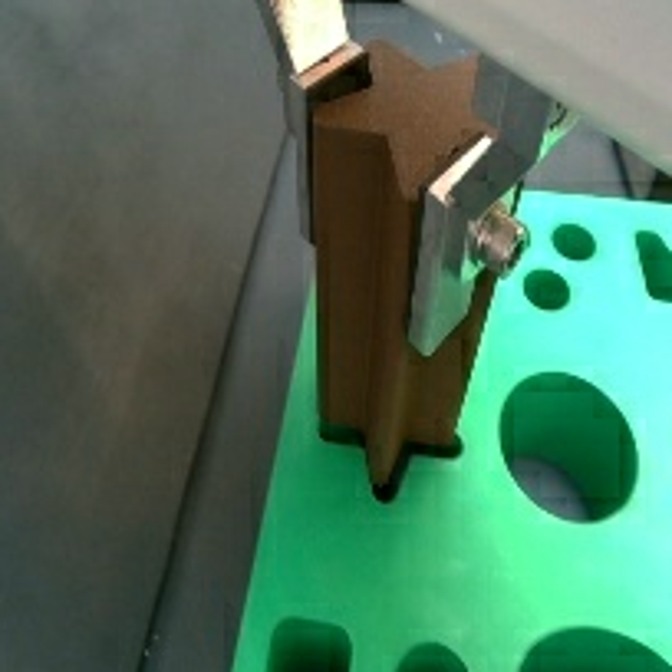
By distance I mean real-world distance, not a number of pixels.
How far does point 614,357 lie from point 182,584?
0.200 meters

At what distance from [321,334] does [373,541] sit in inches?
2.30

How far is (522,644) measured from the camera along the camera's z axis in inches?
6.21

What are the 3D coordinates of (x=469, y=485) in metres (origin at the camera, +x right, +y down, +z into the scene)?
(0.049, 0.041, 0.187)

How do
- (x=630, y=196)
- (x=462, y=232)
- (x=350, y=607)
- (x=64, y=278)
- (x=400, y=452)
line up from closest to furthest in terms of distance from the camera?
(x=462, y=232) < (x=350, y=607) < (x=400, y=452) < (x=64, y=278) < (x=630, y=196)

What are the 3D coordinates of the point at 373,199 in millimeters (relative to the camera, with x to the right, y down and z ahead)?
(10, -27, 135)

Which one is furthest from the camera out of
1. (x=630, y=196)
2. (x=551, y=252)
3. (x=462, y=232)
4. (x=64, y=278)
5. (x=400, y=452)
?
(x=630, y=196)

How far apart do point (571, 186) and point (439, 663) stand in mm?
279

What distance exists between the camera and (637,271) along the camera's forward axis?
0.239 meters

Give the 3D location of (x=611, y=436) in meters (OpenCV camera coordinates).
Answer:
(0.113, 0.031, 0.207)

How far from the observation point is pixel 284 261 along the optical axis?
1.074ft

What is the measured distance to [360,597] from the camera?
0.168 meters

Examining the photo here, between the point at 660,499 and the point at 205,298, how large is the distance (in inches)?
8.88

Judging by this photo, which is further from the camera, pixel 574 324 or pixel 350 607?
pixel 574 324

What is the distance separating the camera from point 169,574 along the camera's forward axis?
0.744 ft

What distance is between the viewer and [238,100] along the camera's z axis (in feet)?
1.196

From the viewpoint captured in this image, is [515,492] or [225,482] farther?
[225,482]

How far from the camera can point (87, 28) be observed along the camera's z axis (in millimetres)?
272

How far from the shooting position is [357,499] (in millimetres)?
186

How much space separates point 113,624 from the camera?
200 mm

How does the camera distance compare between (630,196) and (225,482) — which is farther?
(630,196)
